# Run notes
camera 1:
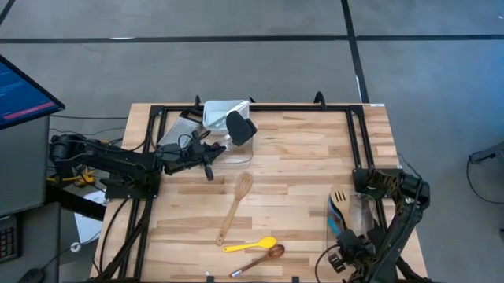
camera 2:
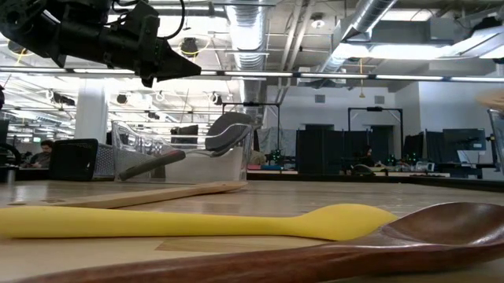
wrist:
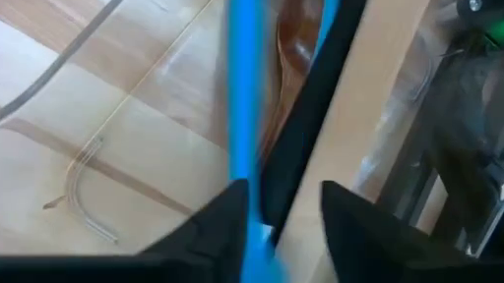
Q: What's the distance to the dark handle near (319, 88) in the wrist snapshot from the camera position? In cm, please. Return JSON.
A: {"result_cm": 12.8}
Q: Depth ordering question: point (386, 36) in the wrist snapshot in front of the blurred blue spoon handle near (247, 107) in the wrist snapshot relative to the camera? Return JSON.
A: {"result": true}
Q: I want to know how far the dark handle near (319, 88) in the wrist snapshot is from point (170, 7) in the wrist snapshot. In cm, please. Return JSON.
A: {"result_cm": 10.4}
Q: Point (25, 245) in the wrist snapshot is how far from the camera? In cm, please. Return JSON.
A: {"result_cm": 16.1}
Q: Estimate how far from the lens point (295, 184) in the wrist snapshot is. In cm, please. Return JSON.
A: {"result_cm": 13.6}
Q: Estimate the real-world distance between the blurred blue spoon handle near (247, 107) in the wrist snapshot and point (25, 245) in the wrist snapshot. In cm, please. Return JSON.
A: {"result_cm": 13.2}
